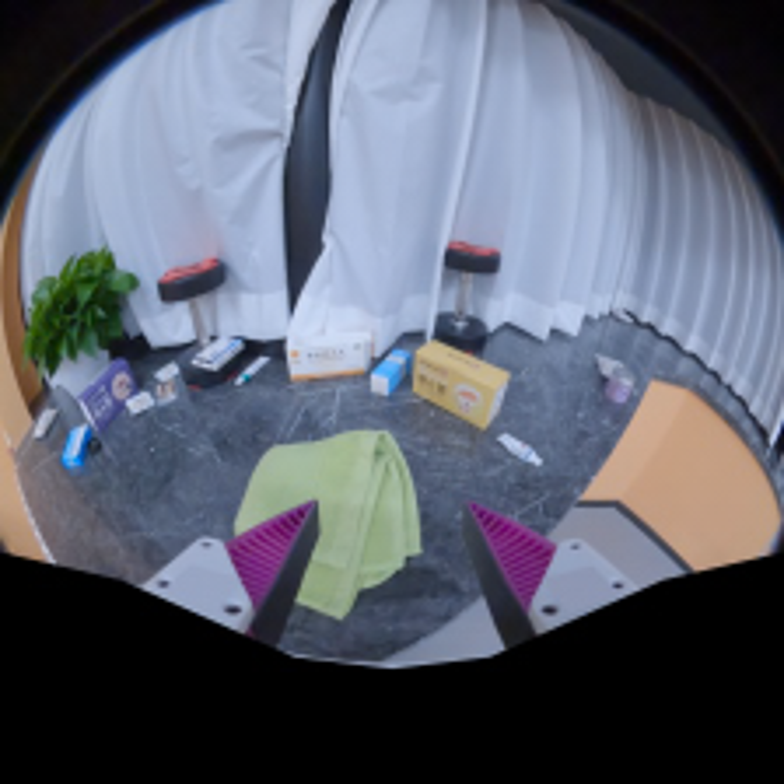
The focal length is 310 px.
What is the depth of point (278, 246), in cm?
53.7
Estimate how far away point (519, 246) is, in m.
0.729
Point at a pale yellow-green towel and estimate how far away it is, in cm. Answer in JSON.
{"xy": [362, 484], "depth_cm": 34.5}
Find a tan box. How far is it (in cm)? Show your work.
Location: (470, 386)
Opposite edges: (416, 362), (498, 403)
Apparent span = sqrt((498 - 416)^2 + (403 - 362)^2) = 92 px
Real span ≈ 17.0 cm
Depth = focal length * real span / apparent span = 310 * 17.0 / 92 = 57.3 cm
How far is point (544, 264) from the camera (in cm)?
73.7
